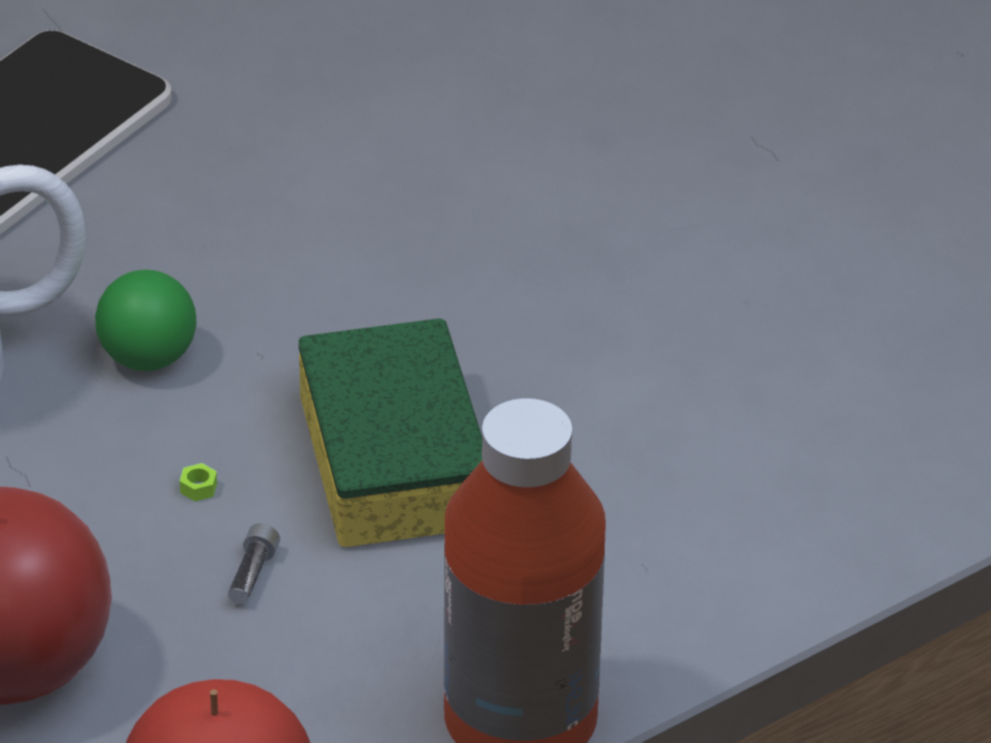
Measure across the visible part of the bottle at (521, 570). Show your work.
Physical span: about 5.4 cm
Opposite edges: (444, 570), (603, 570)
Apparent span = 603 - 444 = 159 px
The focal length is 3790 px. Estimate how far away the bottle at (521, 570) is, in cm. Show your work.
Depth = focal length * physical span / apparent span = 3790 * 5.4 / 159 = 128.7 cm
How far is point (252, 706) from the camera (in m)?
1.279
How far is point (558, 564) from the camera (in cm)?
127.8
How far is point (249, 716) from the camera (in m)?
1.275
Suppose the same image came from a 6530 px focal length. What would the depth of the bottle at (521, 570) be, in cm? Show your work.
Depth = focal length * physical span / apparent span = 6530 * 5.4 / 159 = 221.8 cm
